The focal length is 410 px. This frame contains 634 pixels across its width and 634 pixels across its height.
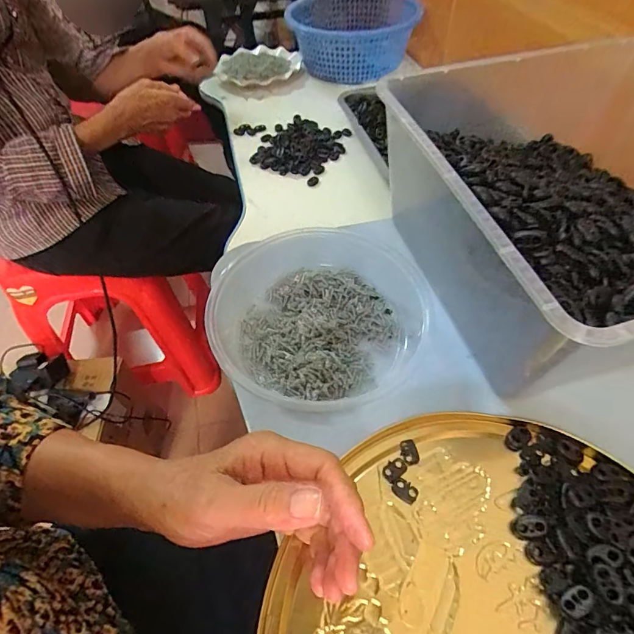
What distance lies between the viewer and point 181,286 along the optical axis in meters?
1.32

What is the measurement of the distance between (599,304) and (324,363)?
0.20 metres

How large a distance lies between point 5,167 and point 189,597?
24.30 inches

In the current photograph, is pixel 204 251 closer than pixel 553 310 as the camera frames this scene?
No

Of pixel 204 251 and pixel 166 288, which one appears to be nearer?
pixel 204 251

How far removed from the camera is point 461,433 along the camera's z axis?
32.5cm

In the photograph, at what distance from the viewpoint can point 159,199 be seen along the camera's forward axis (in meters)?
0.82

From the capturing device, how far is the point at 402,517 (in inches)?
11.49

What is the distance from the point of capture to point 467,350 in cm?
36.9

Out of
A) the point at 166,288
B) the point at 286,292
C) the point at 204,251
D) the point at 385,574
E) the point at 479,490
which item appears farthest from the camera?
the point at 166,288

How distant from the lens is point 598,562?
9.87 inches

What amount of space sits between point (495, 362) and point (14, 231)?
75.9 cm

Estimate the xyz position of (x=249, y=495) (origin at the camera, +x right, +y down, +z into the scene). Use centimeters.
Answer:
(-3.5, 9.4, 21.5)

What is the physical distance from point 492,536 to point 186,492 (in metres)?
0.21

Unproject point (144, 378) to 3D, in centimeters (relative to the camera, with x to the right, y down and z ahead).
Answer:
(-44.3, 15.8, 105.4)

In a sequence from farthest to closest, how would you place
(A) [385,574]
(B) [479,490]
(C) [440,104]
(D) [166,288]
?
(D) [166,288]
(C) [440,104]
(B) [479,490]
(A) [385,574]

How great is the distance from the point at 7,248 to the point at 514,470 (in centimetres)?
81.3

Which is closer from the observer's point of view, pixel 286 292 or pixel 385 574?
pixel 385 574

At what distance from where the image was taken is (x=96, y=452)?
0.28 m

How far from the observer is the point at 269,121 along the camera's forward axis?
0.77m

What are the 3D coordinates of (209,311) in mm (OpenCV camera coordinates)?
(-91, -5, 347)

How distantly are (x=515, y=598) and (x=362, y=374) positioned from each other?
18.3 centimetres

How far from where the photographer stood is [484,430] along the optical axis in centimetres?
32.6
